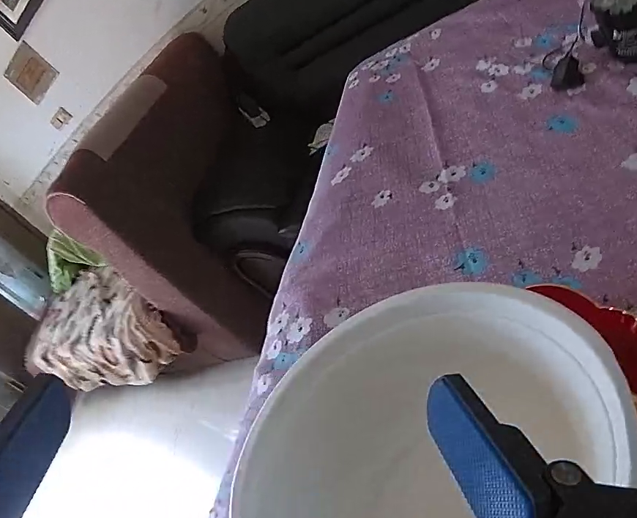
Prompt: Find the distance between the spot at pixel (185, 247) and the camera.
A. 0.83 m B. 0.51 m C. 1.34 m D. 2.16 m
Response: C

Prompt: What's the camera's distance to the spot at pixel (150, 324)?
A. 6.37 m B. 3.04 m C. 1.45 m D. 0.69 m
Response: C

Prompt: Checking: how far is the spot at pixel (289, 448) from my camera right now?
A. 0.31 m B. 0.18 m C. 0.56 m D. 1.00 m
Response: B

Prompt: How much distance lies between the spot at pixel (150, 324) and the spot at pixel (121, 15), point to point?
A. 0.31 m B. 1.34 m C. 0.65 m
Response: B

